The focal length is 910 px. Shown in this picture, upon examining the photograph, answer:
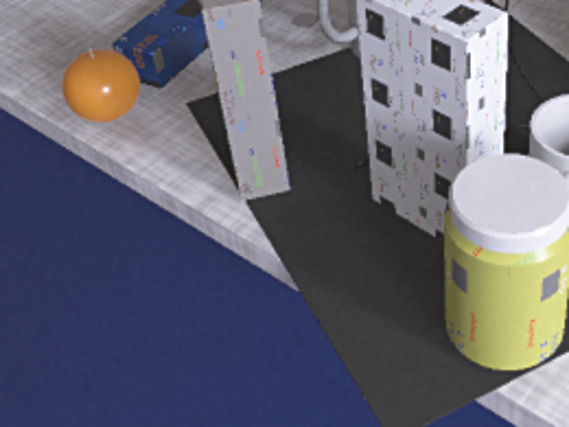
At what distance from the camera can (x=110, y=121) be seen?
2.610 ft

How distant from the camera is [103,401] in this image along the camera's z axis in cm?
166.2

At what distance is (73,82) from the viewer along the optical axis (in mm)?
768

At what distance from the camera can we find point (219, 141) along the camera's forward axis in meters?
0.764

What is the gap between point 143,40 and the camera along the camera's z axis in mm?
822

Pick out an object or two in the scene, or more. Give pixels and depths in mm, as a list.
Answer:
- box [241,68]: 625 mm

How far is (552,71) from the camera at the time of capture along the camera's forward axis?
0.778 metres
